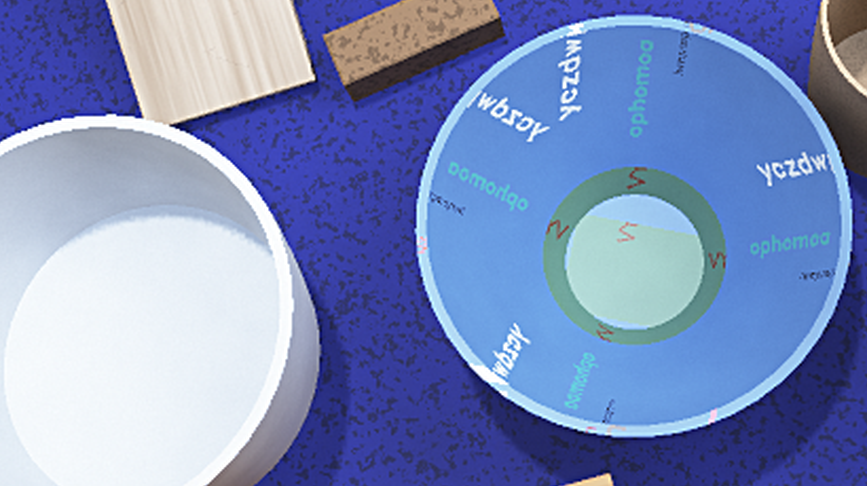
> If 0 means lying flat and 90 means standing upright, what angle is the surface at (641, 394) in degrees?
57
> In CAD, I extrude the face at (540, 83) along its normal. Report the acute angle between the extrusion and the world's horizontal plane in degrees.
32
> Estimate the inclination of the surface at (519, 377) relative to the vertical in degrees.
31
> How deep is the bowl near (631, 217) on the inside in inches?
2
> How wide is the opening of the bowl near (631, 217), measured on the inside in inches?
5
